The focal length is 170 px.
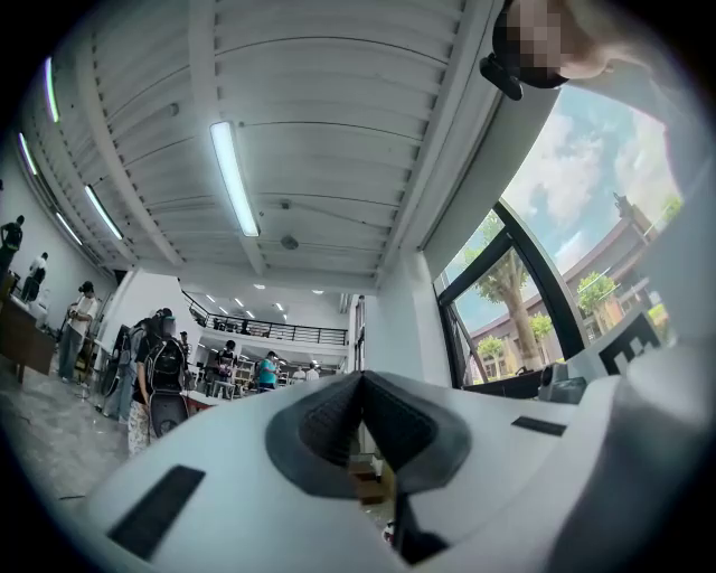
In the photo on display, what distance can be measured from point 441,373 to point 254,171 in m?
2.494

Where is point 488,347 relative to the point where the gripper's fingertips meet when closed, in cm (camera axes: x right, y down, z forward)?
(94.8, 38.4, 91.1)

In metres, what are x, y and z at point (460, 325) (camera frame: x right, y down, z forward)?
(0.886, 0.322, 1.316)

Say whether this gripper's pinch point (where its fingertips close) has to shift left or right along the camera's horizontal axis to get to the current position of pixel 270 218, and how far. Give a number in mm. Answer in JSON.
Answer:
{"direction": "left", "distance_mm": 1084}

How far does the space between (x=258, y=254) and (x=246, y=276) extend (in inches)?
21.74

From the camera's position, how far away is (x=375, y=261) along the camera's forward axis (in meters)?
2.533

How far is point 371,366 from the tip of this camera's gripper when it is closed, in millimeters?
2925

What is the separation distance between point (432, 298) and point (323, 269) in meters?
1.775

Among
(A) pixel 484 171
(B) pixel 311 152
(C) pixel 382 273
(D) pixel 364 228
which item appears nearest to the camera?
(A) pixel 484 171

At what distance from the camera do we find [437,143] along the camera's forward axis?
3.331 feet

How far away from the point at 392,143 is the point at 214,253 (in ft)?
9.966

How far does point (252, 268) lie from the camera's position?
2.584 m

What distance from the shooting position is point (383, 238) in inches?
84.67

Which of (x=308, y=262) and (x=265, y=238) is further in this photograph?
(x=308, y=262)

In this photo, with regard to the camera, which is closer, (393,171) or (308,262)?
(393,171)

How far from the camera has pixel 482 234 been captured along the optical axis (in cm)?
105.7

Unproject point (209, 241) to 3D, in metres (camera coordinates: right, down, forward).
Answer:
(-2.314, -0.734, 2.077)

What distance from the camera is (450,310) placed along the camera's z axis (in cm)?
140.4

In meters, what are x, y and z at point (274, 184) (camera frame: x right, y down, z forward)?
(-0.862, -1.076, 1.474)

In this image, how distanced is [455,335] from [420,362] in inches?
15.39

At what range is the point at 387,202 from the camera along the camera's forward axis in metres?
1.692

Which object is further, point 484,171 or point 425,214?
point 425,214

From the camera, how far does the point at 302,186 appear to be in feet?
5.000

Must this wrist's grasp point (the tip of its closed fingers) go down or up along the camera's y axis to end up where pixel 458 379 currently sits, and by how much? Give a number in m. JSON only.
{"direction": "down", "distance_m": 0.652}

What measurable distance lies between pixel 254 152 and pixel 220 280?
2.231 m

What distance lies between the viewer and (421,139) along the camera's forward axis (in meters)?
1.125

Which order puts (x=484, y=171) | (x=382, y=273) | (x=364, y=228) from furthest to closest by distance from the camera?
(x=382, y=273)
(x=364, y=228)
(x=484, y=171)
